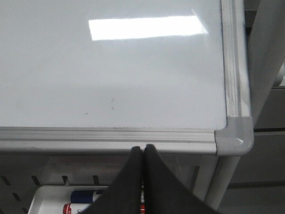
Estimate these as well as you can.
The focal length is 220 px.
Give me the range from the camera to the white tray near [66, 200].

Depth: 29.8 centimetres.

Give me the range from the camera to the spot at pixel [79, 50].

Depth: 20.6 centimetres.

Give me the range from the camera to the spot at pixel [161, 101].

Depth: 20.3 centimetres.

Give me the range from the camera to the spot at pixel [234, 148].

Depth: 19.2 centimetres.

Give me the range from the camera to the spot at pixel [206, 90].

Depth: 20.4 centimetres.

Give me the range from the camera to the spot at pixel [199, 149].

Depth: 19.3 centimetres.

